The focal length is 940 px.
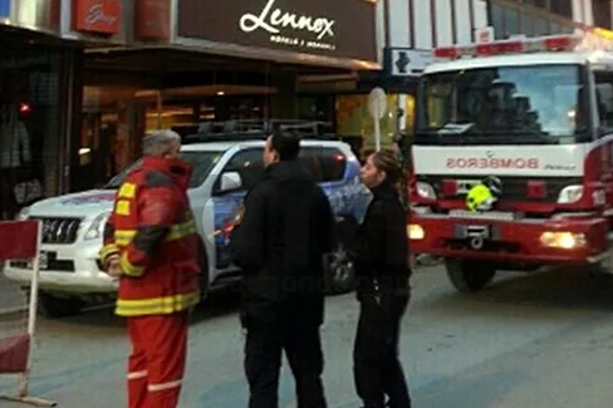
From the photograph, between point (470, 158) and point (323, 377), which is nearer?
point (323, 377)

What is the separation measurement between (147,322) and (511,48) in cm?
653

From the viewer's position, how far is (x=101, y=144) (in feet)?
54.4

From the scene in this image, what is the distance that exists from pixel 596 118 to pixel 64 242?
5.41 meters

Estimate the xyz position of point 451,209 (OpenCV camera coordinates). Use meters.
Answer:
(1.52, 0.05, 9.92)

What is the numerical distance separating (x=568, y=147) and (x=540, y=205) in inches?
24.8

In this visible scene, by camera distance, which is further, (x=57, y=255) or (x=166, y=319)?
(x=57, y=255)

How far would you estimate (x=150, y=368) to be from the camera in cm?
517

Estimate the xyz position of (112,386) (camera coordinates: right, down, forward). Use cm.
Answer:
(-148, 139, 716)

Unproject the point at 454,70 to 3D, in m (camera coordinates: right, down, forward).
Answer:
(1.61, -1.45, 10.36)

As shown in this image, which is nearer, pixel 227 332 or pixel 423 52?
pixel 227 332

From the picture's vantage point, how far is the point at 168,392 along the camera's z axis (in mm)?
5168

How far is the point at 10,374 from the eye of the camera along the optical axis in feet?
22.5

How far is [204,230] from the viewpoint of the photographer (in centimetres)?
963

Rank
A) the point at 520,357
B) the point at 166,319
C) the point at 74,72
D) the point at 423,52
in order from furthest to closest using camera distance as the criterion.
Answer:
the point at 423,52, the point at 74,72, the point at 520,357, the point at 166,319

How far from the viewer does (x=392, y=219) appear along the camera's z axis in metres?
5.43

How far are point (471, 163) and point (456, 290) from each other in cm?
234

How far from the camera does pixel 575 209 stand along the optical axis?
9.31 meters

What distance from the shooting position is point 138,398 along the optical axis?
5.34 metres

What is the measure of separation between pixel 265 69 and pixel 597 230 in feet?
32.8

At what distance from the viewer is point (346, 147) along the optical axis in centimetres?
1225

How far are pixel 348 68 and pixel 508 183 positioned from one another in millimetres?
8873

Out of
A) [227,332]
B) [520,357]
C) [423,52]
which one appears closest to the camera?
[520,357]
